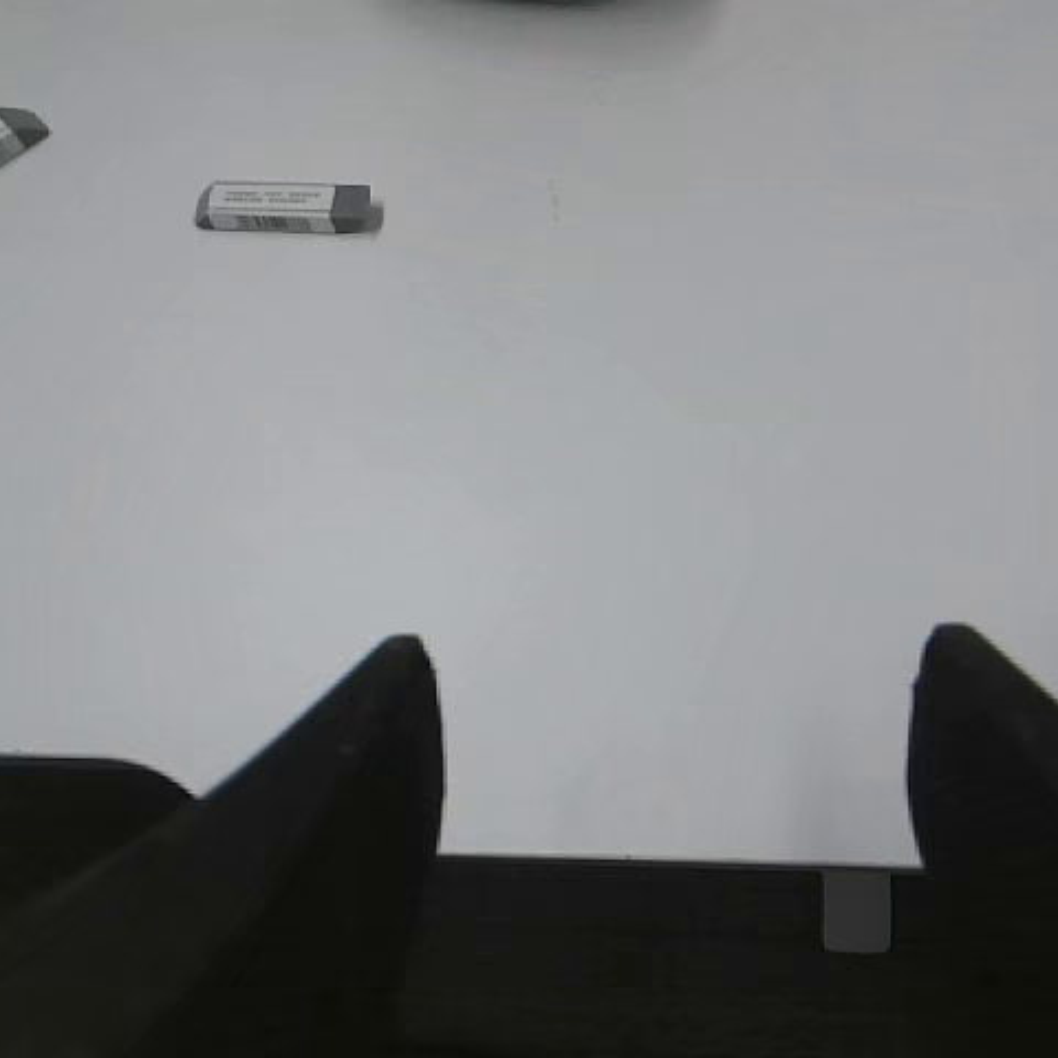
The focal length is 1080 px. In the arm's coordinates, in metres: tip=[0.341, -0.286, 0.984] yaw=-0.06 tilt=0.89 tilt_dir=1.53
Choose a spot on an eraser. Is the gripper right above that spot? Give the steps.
Eraser: pixel (230, 208)
Where the gripper would land: (688, 899)
Offset right in the picture ≈ -0.158 m
Offset up in the picture ≈ 0.233 m
Picture right, in the arm's axes = (cos(yaw), sin(yaw)) = (cos(-0.06), sin(-0.06)) = (0.998, -0.060)
Picture up, in the arm's axes = (-sin(yaw), cos(yaw)) = (0.060, 0.998)
Move = offset right · picture right + offset up · picture up = -0.158 · (0.998, -0.060) + 0.233 · (0.060, 0.998) = (-0.144, 0.242) m
Target = tip + move = (0.341, -0.286) + (-0.144, 0.242) = (0.197, -0.044) m
Distance to move = √((-0.144)² + 0.242²) = 0.282 m
Lined up (within 0.02 m)? 0.282 ≥ 0.02, so no
